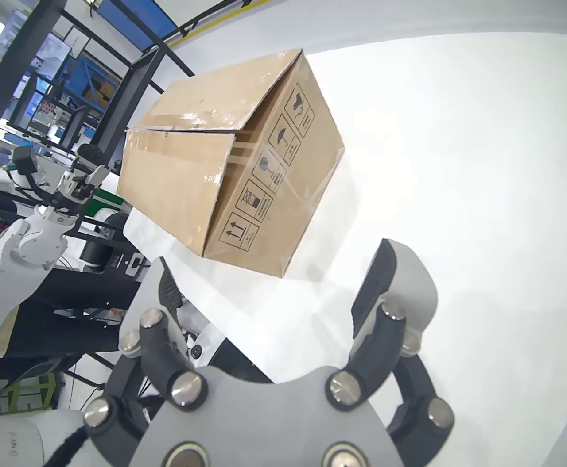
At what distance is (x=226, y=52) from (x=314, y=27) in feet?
3.57

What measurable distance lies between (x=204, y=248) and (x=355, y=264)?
0.20 m

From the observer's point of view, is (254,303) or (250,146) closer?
(250,146)

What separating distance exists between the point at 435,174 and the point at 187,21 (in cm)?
413.4

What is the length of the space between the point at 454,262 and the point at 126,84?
1291 mm

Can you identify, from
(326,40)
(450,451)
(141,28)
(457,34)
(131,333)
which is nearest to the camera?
(131,333)

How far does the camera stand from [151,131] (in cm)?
32.8

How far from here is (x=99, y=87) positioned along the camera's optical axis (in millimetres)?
2735

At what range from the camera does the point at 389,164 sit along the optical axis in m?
0.30

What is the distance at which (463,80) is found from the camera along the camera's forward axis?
0.27 metres

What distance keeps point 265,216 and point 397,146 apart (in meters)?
0.22

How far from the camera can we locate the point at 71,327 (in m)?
0.76

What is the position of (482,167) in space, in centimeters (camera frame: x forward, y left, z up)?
(23.8, -24.8, 8.5)

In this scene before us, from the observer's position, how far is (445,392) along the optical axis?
0.21 metres

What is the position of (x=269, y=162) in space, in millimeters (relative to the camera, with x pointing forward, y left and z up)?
(240, 9, 83)

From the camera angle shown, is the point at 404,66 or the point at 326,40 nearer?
the point at 404,66

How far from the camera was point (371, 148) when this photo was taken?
0.32m

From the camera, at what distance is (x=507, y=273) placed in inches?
8.04

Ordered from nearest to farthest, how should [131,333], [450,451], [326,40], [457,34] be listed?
[131,333]
[450,451]
[457,34]
[326,40]

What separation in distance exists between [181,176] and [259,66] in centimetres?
16.4

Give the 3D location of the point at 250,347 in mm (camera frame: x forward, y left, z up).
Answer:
(339, 43, -176)

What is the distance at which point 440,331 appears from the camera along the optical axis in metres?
0.22
